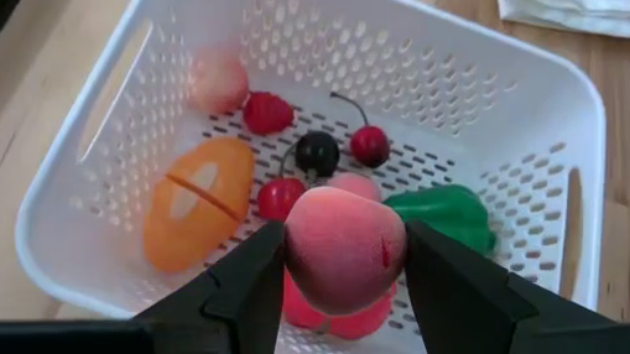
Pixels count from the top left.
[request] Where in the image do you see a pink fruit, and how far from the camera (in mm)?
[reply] (344,249), 95 millimetres
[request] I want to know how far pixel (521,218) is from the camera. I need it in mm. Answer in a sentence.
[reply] I'd estimate 192 millimetres.
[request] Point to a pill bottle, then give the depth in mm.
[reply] I don't see the pill bottle anywhere in the frame.
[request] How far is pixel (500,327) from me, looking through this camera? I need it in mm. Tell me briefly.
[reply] Roughly 62 millimetres from the viewpoint.
